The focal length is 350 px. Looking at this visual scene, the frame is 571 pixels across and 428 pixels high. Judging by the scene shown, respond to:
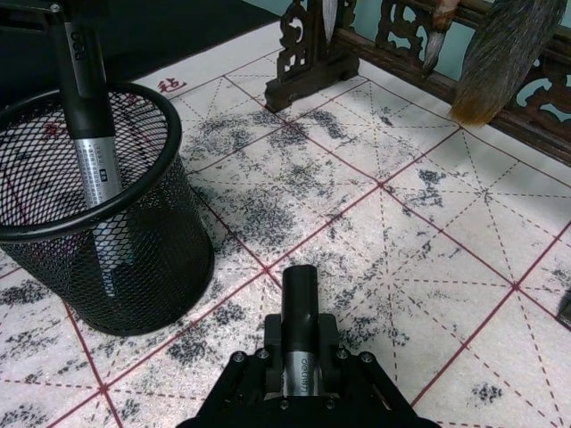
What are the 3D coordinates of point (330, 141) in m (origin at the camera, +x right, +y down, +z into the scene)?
(0.037, -0.057, 0.276)

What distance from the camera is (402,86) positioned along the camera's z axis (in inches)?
12.63

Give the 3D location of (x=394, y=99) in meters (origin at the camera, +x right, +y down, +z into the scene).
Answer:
(0.098, -0.101, 0.308)

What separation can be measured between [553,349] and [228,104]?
0.281 meters

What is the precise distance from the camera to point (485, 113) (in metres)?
0.184

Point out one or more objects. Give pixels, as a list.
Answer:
- water-based marker (301,308)

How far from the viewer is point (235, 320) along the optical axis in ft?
0.618

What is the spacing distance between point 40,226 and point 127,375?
0.097 m

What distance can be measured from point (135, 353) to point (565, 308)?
0.730 feet

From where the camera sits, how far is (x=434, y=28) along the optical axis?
194 mm

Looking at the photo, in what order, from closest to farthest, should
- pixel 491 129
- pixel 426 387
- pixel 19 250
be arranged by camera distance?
pixel 19 250 → pixel 426 387 → pixel 491 129

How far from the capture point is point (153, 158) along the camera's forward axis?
0.627ft

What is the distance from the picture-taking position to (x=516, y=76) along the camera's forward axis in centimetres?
16.3

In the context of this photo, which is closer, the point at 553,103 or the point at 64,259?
the point at 64,259

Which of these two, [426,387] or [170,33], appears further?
[170,33]

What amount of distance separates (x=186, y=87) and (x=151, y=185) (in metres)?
0.238

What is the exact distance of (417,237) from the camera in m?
0.217

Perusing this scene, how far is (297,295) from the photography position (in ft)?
0.515
